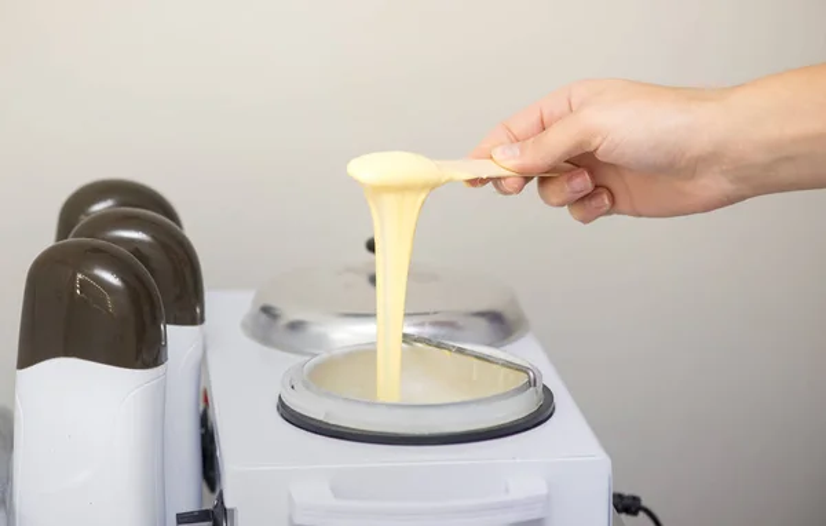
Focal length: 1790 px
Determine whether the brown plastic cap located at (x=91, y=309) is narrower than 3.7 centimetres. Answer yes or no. No.
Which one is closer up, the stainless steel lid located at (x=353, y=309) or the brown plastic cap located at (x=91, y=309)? The brown plastic cap sits closer.
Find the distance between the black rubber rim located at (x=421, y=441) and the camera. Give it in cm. Its depth is about 89.1 centimetres.
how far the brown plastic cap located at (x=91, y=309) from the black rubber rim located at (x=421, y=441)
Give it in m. About 0.175 metres.
